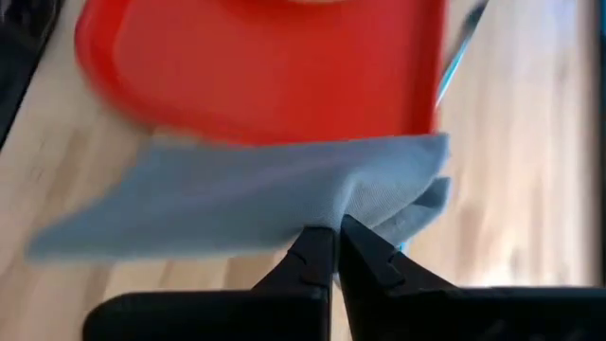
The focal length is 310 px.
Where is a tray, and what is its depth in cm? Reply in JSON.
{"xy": [258, 72], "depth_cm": 30.9}
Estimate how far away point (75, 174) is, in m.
0.238
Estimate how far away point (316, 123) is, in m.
0.326
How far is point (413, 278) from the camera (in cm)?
6.2
